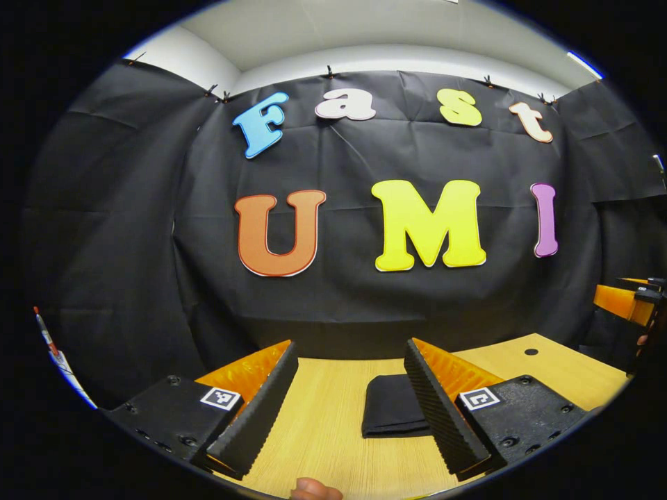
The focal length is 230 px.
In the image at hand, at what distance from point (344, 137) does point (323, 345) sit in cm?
80.8

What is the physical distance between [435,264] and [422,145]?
0.454m

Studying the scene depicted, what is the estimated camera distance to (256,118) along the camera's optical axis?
80.8 centimetres

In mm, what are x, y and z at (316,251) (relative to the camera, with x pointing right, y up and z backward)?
(-52, -6, -673)

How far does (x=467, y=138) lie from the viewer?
0.599 meters

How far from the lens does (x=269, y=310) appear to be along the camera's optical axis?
0.672m

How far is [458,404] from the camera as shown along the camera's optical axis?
5.6 centimetres

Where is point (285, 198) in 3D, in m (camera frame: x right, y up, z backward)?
(-0.164, 0.193, -0.716)

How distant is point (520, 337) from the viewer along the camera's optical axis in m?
0.544

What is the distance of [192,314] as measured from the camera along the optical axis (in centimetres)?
70.0

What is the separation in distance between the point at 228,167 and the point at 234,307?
614mm

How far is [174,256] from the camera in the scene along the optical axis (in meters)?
0.712

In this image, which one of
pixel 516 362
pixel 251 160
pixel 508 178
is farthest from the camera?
pixel 251 160

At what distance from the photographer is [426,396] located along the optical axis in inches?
3.23

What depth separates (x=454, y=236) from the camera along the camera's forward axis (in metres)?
0.581

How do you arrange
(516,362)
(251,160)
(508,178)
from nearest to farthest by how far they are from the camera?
(516,362) → (508,178) → (251,160)

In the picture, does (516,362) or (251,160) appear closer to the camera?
(516,362)

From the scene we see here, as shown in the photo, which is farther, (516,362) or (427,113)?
(427,113)

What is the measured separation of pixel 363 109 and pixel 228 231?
739mm

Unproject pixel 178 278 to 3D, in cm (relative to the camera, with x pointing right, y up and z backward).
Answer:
(-60.3, -11.7, -70.5)

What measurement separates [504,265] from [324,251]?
0.572 metres

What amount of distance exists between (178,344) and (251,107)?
120.0 centimetres
